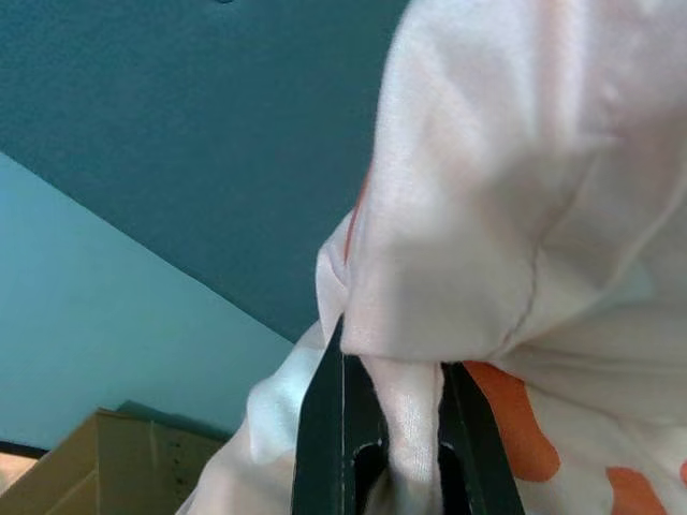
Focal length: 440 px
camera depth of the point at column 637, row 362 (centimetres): 9.6
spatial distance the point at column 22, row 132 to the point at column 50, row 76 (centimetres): 5.8
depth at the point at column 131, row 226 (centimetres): 46.0
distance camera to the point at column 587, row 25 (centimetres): 6.1
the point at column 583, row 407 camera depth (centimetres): 10.1
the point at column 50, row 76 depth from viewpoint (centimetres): 36.6
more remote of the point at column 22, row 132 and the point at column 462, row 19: point at column 22, row 132
